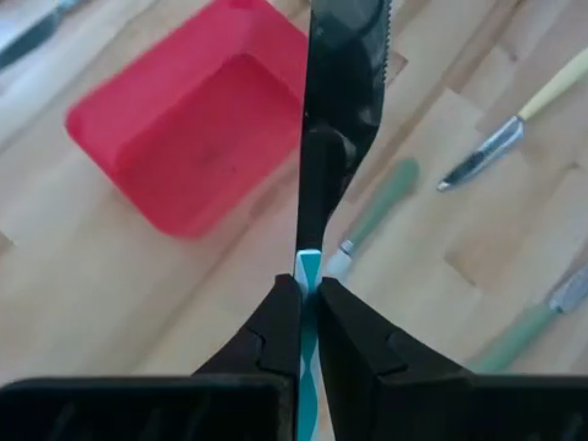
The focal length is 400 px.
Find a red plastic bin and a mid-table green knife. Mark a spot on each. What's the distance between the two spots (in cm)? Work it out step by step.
Red plastic bin: at (185, 128), depth ≈ 35.5 cm
Mid-table green knife: at (38, 34), depth ≈ 37.0 cm
Offset in the image plane ≈ 17.0 cm
Depth offset = 37.0 − 35.5 = 1.5 cm
Distance = √(offset in the image plane² + depth offset²) = √(17.0² + 1.5²) = 17.1 cm
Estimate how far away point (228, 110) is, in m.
0.360
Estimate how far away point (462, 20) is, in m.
0.396
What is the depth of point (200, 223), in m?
0.335
